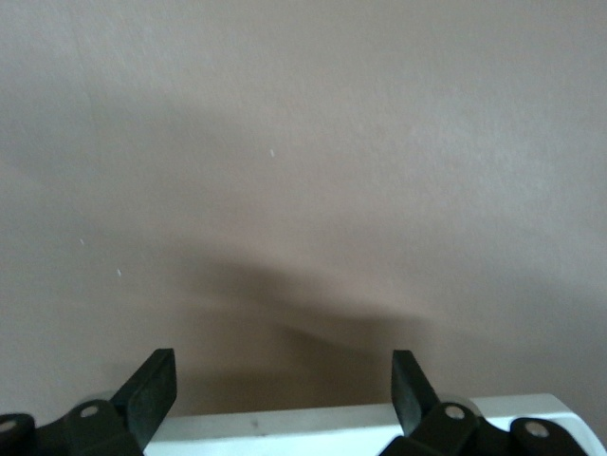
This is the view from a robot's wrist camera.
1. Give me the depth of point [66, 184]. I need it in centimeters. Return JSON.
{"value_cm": 19}
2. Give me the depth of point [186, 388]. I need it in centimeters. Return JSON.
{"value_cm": 23}
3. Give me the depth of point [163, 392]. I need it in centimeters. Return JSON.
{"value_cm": 14}
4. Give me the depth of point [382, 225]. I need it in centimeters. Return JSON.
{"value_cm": 21}
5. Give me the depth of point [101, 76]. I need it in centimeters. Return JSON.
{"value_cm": 18}
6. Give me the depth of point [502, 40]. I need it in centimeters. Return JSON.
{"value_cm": 18}
